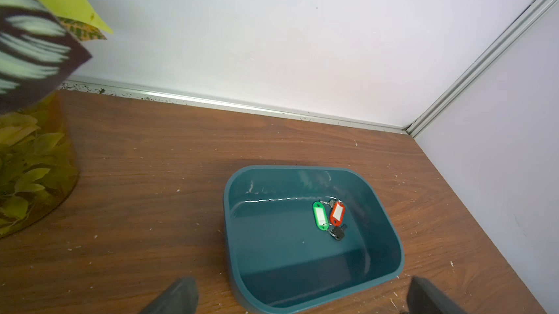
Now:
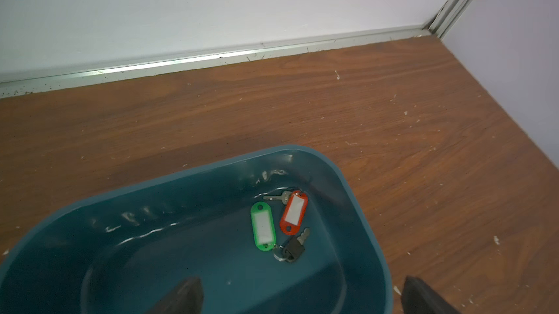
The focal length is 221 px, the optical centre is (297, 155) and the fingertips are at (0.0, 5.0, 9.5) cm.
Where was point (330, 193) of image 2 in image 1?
[363, 202]
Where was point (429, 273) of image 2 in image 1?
[414, 271]
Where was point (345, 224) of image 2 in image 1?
[373, 220]
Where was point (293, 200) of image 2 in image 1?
[336, 206]
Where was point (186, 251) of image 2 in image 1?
[278, 217]
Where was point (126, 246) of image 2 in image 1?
[246, 204]
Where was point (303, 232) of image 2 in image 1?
[343, 226]
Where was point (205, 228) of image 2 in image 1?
[288, 208]
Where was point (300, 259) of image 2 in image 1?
[342, 240]
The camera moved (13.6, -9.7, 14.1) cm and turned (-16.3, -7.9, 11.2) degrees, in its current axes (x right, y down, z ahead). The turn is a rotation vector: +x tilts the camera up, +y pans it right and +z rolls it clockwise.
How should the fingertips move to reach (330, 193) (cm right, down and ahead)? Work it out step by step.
In image 1: (363, 202)
Lens distortion: small
With the camera's turn undone = (363, 202) rotated by (16.3, 7.9, -11.2) degrees = (399, 122)
Shift in y = 122 − 193 = -71 px
Pixels from centre = 122 − 155 = -33 px
Depth = (focal length × move down − pixels from centre × move ahead) / shift = (221 × (-9.7) − (-33) × 14.1) / (-71) = (-2143.7 − (-465.3)) / (-71) = -1678.4 / (-71) = 23.6 cm
Right of the camera ≈ 3.5 cm
Down from the camera ≈ 3.8 cm
Offset = (right, down, depth) − fingertips = (3.5, 3.8, 23.6) − (0.0, 5.0, 9.5) = (3.5, -1.2, 14.1) cm
If I closed now, would that point be between the fingertips? no
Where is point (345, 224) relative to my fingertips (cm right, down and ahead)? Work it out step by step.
In image 1: (373, 220)
Lens distortion: small
With the camera's turn undone = (373, 220) rotated by (16.3, 7.9, -11.2) degrees = (411, 138)
Shift in y = 138 − 224 = -86 px
Pixels from centre = 138 − 155 = -17 px
Depth = (focal length × move down − pixels from centre × move ahead) / shift = (221 × (-9.7) − (-17) × 14.1) / (-86) = (-2143.7 − (-239.7)) / (-86) = -1904 / (-86) = 22.1 cm
Right of the camera ≈ 4.8 cm
Down from the camera ≈ 6.4 cm
Offset = (right, down, depth) − fingertips = (4.8, 6.4, 22.1) − (0.0, 5.0, 9.5) = (4.8, 1.4, 12.6) cm
If I closed now, would that point be between the fingertips? no
